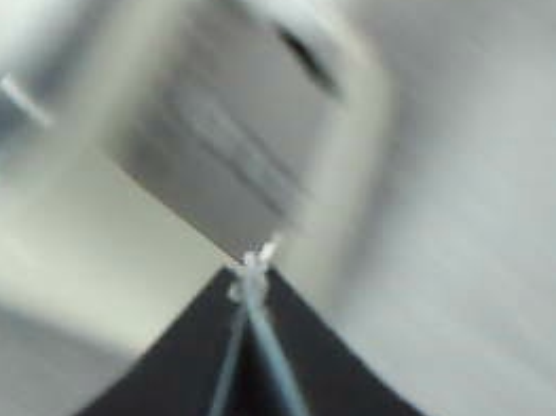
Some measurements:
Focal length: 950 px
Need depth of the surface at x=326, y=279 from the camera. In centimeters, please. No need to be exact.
36cm
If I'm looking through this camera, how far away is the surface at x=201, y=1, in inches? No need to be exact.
9in
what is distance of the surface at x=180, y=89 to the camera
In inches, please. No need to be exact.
10in
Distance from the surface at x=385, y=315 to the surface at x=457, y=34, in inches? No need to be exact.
5in
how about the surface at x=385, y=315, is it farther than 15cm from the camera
yes
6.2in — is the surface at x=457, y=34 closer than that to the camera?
no
